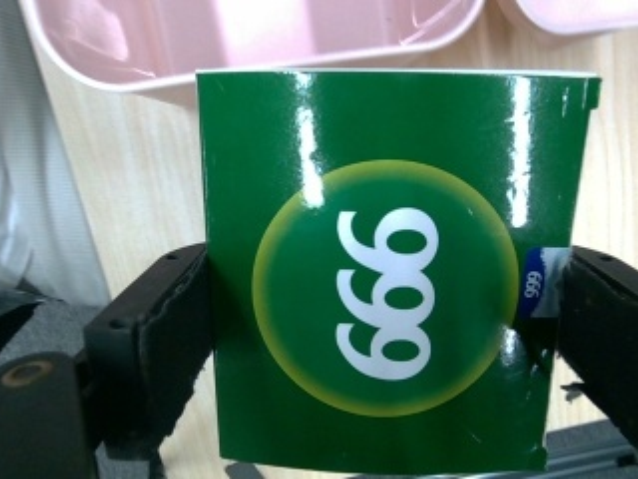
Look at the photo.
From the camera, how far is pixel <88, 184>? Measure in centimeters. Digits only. 28.6
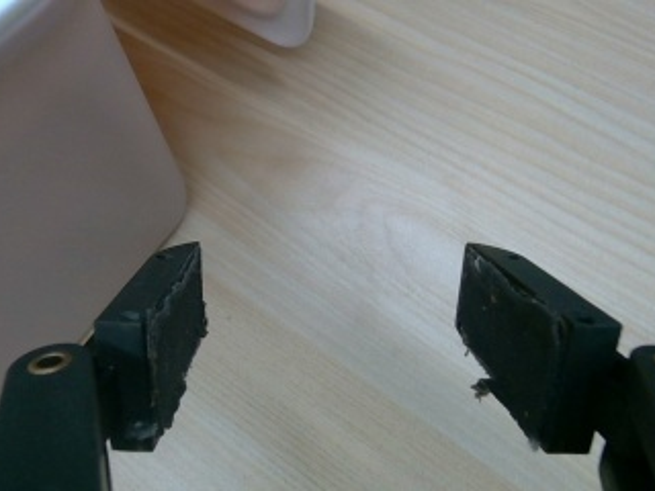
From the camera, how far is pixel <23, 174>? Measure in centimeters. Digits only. 10.6
